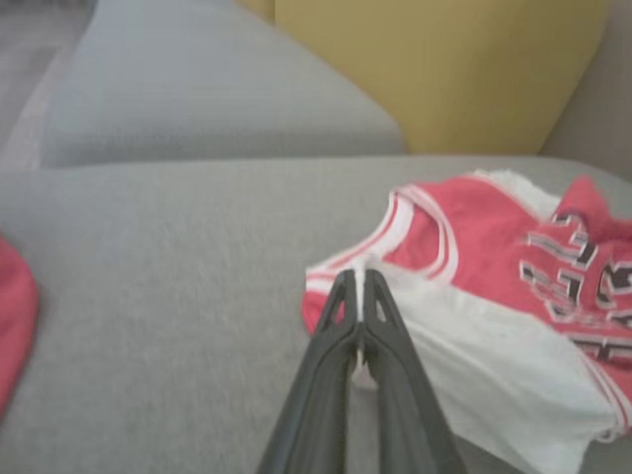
* **garment pixel:** <485, 230>
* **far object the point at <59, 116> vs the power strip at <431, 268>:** No power strip visible.
* **sensor-to-point at <328, 163> distance:** 35.3 centimeters.
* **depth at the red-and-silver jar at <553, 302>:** No red-and-silver jar in this image.
